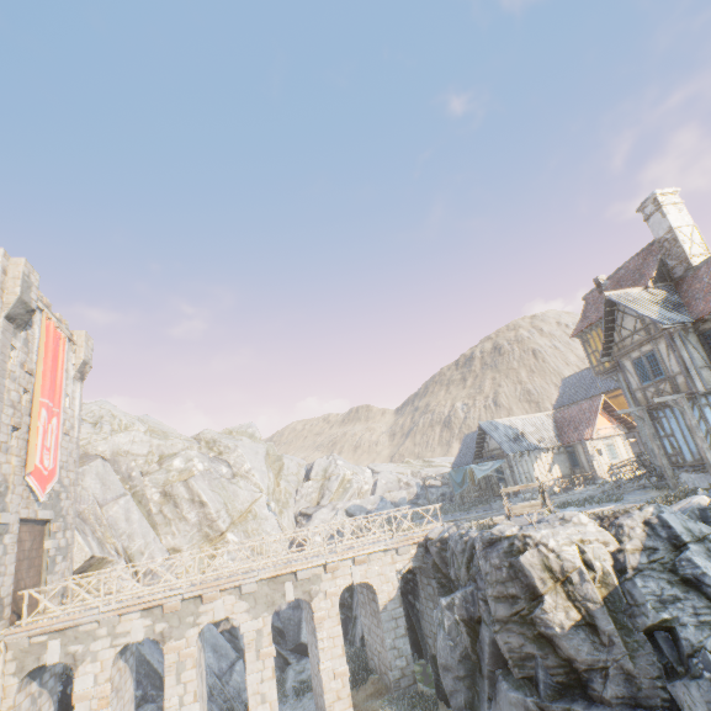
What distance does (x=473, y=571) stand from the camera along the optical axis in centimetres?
1534

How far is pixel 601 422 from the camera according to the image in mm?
30648

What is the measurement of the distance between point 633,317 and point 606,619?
14626 mm

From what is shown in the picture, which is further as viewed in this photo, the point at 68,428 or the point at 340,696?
the point at 68,428

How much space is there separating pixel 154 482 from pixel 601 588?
3170 cm

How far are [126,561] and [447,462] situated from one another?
41.0 meters

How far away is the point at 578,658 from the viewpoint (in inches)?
438

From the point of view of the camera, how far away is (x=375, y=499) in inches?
1502

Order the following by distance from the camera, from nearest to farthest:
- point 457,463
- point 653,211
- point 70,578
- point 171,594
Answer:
point 171,594 → point 70,578 → point 653,211 → point 457,463

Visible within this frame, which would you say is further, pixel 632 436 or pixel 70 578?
pixel 632 436

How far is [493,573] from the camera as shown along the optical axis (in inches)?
539

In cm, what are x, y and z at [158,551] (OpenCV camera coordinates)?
(-1385, 1383, 2789)

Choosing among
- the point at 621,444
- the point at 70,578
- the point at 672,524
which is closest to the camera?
the point at 672,524

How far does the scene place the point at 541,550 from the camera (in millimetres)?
12468

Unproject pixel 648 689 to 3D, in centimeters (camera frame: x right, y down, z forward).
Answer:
(764, 870, 1009)

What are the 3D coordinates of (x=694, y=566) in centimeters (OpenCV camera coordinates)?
(924, 575, 1057)

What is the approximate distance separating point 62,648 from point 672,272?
106 ft

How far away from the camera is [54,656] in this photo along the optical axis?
14.8m

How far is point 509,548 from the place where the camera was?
13.3 m

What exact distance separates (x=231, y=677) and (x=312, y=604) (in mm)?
11737

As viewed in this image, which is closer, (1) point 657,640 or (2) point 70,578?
(1) point 657,640

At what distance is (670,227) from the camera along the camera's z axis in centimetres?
2037

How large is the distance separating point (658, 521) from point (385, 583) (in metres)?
11.9
